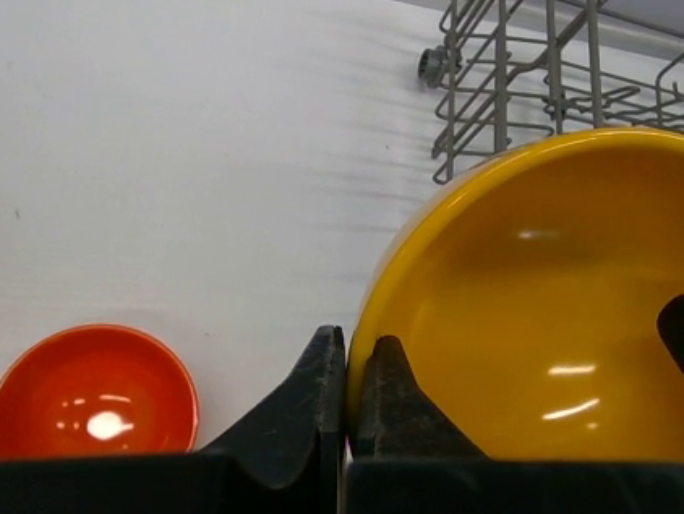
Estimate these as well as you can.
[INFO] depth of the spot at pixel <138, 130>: 0.479 metres
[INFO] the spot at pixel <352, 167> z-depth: 0.511 metres
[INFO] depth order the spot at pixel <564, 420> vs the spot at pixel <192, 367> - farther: the spot at pixel <192, 367>
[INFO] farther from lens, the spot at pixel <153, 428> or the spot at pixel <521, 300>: the spot at pixel <153, 428>
